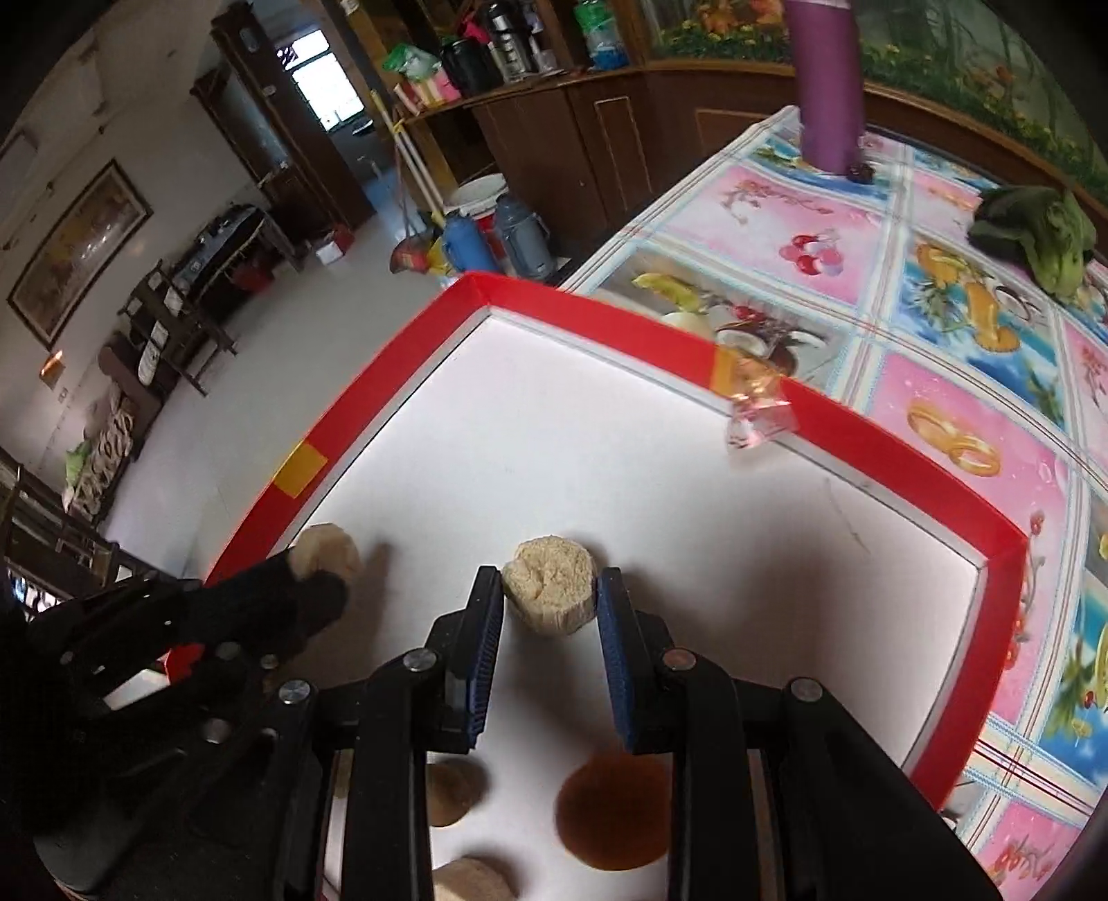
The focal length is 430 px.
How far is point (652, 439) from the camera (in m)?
0.149
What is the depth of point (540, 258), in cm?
136.4
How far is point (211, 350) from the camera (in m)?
2.517
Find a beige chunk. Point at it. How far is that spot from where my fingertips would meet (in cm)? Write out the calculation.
Where the fingertips would meet: pixel (552, 586), depth ≈ 12.9 cm
Beige chunk: pixel (548, 580), depth ≈ 11.7 cm
Forward = object depth − fingertip depth = 11.7 − 12.9 = -1.2 cm
Right of the fingertips ≈ -0.1 cm
Down from the fingertips ≈ -0.5 cm
Total distance = √(forward² + right² + down²) = √((-1.2)² + (-0.1)² + (-0.5)²) = 1.3 cm
